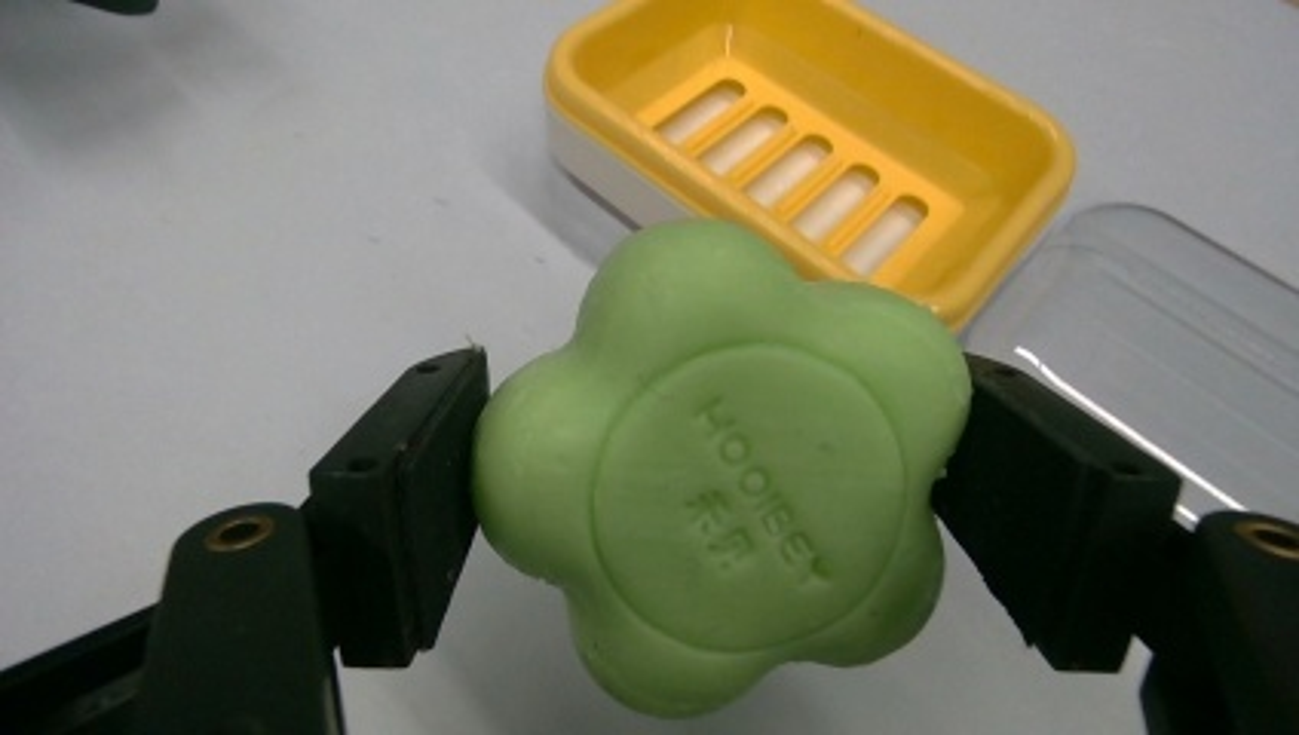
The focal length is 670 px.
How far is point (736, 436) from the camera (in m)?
0.07
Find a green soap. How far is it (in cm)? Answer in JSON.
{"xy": [715, 448], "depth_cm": 7.3}
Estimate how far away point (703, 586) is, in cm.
7.6
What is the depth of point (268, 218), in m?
0.19
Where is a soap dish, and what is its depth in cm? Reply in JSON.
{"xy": [761, 114], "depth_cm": 21.2}
